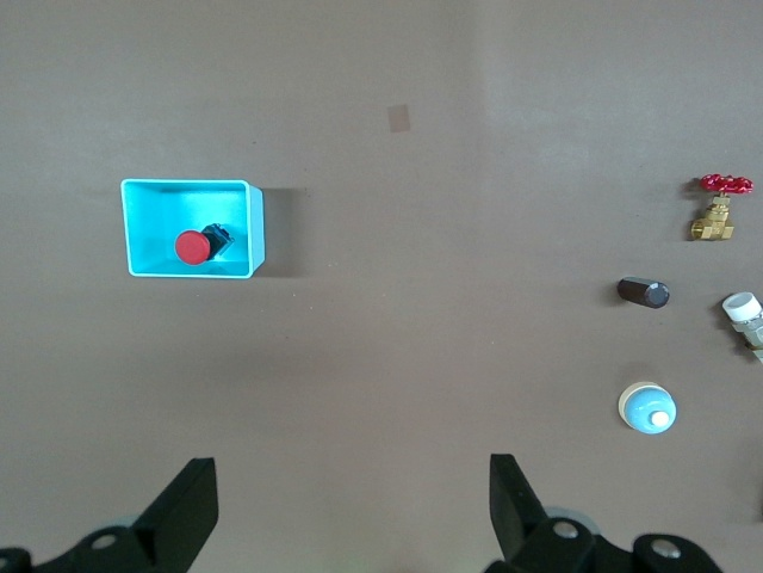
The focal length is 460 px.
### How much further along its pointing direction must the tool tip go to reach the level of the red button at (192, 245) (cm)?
34.9 centimeters.

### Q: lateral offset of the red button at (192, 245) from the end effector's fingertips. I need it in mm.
Left by 201 millimeters.

